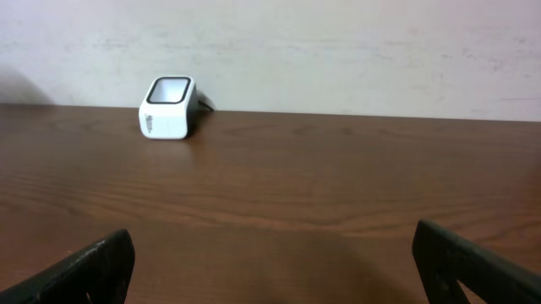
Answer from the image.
### Need depth of the spot at (499, 245) from the camera. Use centimeters.
29.2 cm

### From where the camera is, is the spot at (503, 19) the more distant one compared to the spot at (89, 24)?
No

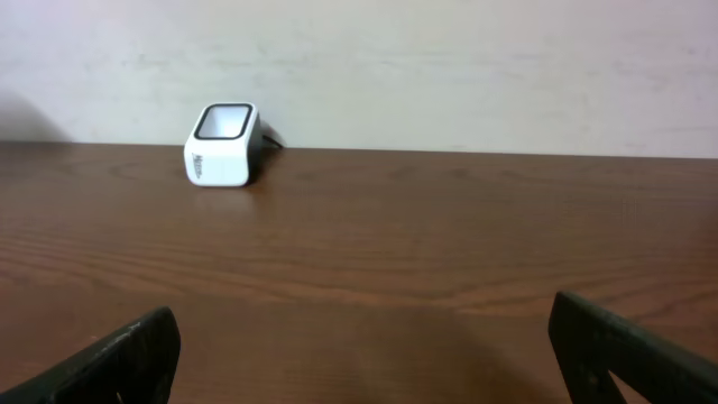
### Need depth of the spot at (331, 186) from the camera. Use centimeters.
50.5 cm

### From where the camera is, is the spot at (130, 126) the more distant one compared to the spot at (488, 30)?
Yes

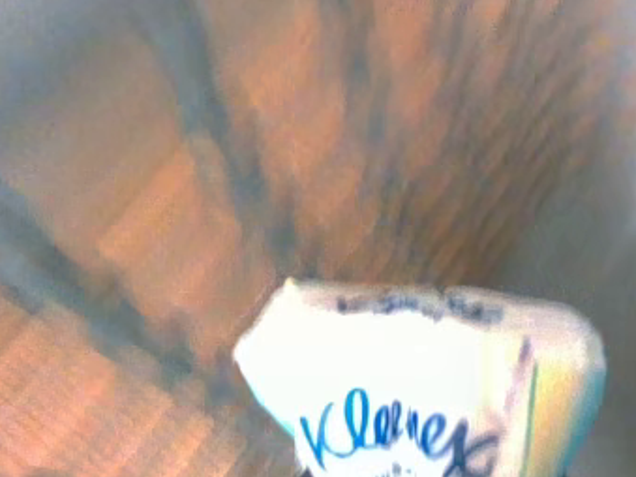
### Need depth of the spot at (635, 263) from the camera. Use centimeters.
28.4 cm

### From where the camera is, is the spot at (565, 119) the more distant one compared to the spot at (469, 417)?
Yes

